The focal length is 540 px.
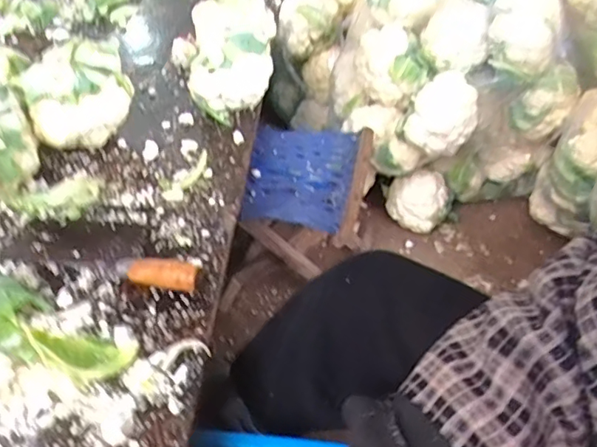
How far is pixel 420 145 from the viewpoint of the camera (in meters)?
1.125

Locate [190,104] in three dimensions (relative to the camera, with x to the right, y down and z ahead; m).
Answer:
(-0.209, -0.230, 1.044)

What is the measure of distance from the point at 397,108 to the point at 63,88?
702 millimetres

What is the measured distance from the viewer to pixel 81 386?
1.776 ft

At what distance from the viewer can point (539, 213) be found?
113.8 centimetres

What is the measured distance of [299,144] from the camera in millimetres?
1123

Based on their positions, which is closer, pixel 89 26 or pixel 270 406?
pixel 270 406

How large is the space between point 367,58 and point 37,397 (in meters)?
0.960

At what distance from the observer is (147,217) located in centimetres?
75.2

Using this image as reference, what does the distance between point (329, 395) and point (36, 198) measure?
541 mm

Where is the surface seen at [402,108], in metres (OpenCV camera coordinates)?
(0.232, -0.258, 1.208)

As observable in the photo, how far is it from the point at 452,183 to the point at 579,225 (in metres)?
0.337

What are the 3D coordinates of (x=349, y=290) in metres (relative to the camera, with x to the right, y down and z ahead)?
(0.044, 0.059, 0.470)

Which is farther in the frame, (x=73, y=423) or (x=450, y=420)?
(x=73, y=423)

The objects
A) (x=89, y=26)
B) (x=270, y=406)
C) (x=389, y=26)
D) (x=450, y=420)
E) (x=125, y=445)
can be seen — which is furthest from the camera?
(x=89, y=26)

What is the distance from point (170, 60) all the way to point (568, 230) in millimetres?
939

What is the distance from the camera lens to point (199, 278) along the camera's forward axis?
65.2 centimetres

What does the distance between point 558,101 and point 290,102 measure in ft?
2.500

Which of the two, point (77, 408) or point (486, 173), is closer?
point (77, 408)

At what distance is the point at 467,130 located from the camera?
110.1cm

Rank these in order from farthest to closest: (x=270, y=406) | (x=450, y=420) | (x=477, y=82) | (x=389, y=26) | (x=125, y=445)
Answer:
(x=389, y=26) > (x=477, y=82) > (x=270, y=406) > (x=125, y=445) > (x=450, y=420)

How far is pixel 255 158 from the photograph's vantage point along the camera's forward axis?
105.3 centimetres

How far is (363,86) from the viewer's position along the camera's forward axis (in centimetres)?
122.8
